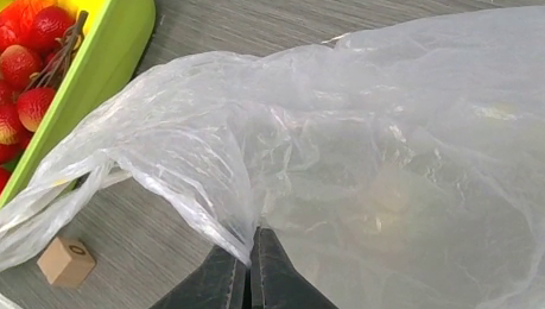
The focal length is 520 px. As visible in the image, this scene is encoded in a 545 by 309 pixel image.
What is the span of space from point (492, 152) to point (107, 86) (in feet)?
1.088

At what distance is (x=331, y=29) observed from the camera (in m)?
0.413

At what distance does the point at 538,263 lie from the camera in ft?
0.876

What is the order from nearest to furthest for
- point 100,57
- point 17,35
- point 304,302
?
1. point 304,302
2. point 100,57
3. point 17,35

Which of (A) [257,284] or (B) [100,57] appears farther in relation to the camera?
(B) [100,57]

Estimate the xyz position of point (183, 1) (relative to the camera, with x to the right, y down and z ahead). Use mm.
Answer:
(-86, -146, 499)

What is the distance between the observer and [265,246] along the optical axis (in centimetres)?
12.2

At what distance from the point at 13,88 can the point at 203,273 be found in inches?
17.43

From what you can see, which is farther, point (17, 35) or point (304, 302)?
point (17, 35)

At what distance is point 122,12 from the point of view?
443mm

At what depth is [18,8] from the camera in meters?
0.486

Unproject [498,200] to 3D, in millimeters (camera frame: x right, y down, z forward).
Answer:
(113, 23, 259)

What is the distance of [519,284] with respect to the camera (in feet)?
0.878

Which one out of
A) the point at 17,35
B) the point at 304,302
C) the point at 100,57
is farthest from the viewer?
the point at 17,35

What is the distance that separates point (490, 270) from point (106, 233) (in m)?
0.318

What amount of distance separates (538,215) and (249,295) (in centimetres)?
21.7

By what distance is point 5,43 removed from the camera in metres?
0.487

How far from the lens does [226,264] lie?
0.359 feet

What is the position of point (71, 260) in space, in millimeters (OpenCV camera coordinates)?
(-166, 88, 416)

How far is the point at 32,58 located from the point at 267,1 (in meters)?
0.222

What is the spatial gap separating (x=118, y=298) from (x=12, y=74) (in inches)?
9.02

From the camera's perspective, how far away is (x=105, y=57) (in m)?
0.441
